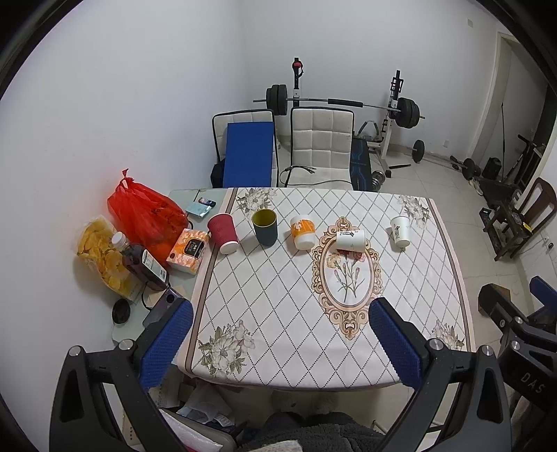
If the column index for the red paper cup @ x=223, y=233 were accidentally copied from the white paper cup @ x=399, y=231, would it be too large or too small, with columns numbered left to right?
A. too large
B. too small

A. too large

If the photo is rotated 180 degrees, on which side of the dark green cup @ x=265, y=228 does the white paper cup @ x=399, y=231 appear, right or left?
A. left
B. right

A. left

